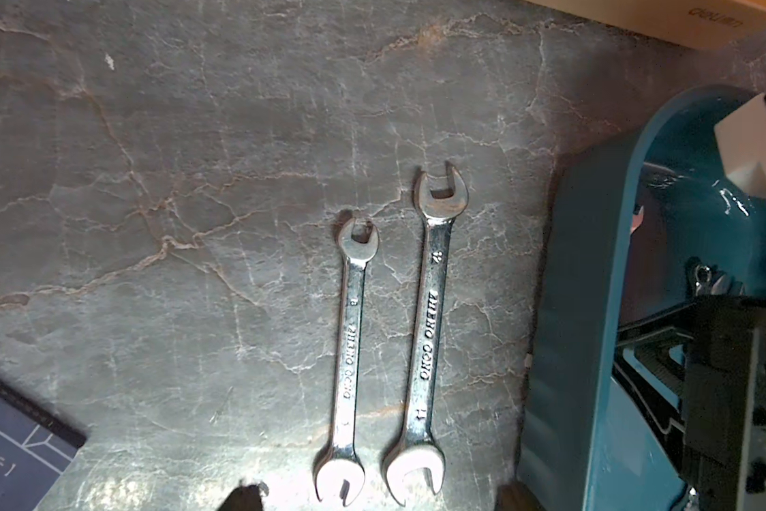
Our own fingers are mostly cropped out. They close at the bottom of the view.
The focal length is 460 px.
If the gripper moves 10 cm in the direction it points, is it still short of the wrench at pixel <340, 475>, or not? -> No.
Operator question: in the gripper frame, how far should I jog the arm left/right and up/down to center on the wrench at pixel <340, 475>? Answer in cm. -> Left: 1.8 cm and down: 9.4 cm.
